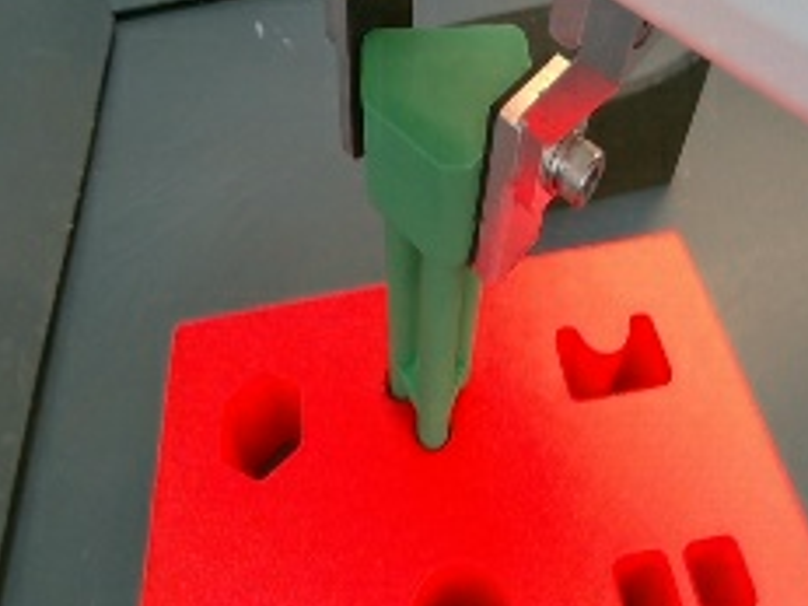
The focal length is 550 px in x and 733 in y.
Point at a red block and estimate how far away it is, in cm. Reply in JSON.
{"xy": [610, 495], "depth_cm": 19.6}
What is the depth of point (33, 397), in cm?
29.5
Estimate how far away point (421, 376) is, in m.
0.18
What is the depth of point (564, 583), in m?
0.18
